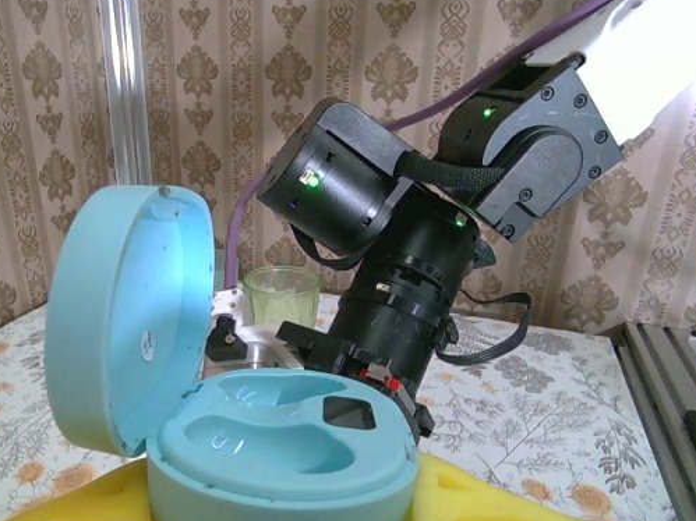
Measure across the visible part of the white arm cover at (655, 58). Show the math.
Physical span ≈ 5.4 cm
Endpoints: (617, 1), (678, 92)
Apparent span = √((678 - 617)² + (92 - 1)²) = 110 px
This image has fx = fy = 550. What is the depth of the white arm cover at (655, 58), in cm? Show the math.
Depth = focal length · physical span / apparent span = 550 · 5.4 / 110 = 27.0 cm
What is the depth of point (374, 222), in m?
0.283
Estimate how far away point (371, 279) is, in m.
0.292
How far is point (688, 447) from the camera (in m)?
0.465
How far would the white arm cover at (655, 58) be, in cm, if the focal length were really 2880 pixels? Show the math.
Depth = focal length · physical span / apparent span = 2880 · 5.4 / 110 = 141.4 cm
